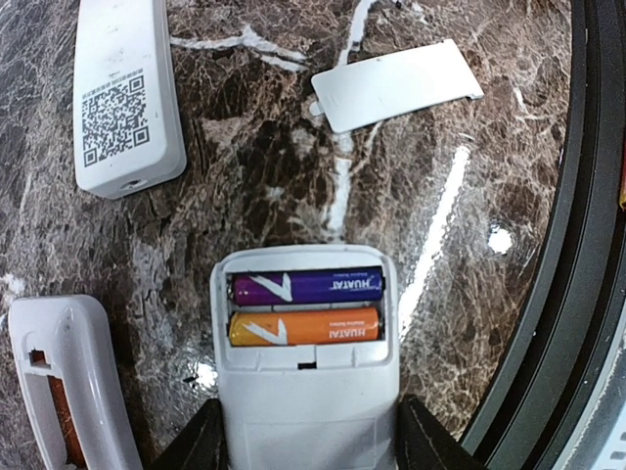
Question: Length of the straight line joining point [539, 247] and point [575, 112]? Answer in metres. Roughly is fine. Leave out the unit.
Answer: 0.07

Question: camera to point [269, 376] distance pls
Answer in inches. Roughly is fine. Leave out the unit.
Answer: 3

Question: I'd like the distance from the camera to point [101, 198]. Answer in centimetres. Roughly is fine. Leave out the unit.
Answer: 11

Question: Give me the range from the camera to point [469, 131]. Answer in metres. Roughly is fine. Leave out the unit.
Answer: 0.11

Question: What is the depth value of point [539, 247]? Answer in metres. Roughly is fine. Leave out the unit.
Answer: 0.10

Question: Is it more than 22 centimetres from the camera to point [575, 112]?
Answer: nope

